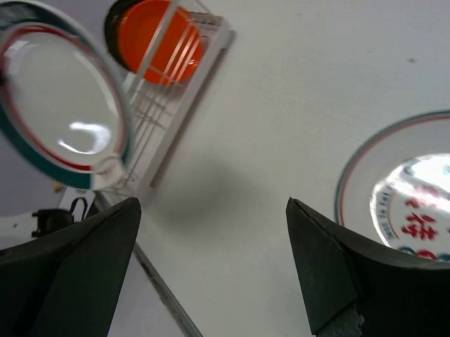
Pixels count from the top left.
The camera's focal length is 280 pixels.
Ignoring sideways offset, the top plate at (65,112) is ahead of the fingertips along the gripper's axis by 6.7 in.
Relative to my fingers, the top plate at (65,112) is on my left.
